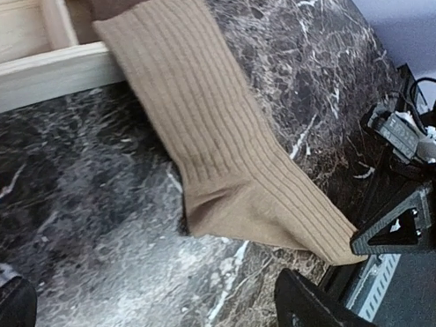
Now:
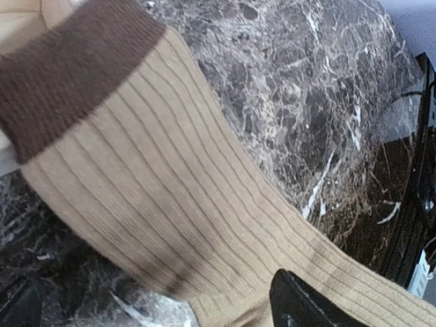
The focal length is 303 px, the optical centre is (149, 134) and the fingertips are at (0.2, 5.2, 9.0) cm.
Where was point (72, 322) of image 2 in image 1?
[140, 189]
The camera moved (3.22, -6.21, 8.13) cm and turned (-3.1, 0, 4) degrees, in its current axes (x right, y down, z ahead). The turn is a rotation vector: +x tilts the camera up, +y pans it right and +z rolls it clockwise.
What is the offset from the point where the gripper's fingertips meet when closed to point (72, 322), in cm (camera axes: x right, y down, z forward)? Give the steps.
Match in image 1: (140, 189)
Lens distortion: too large to triangulate
Depth ≈ 12.0 cm
Right of the camera ≈ -3.6 cm
Down from the camera ≈ 8.8 cm
Offset = (right, down, depth) − fingertips = (-3.6, 8.8, 12.0) − (0.2, 5.2, 9.0) = (-3.8, 3.6, 3.0) cm
Between the fingers? no
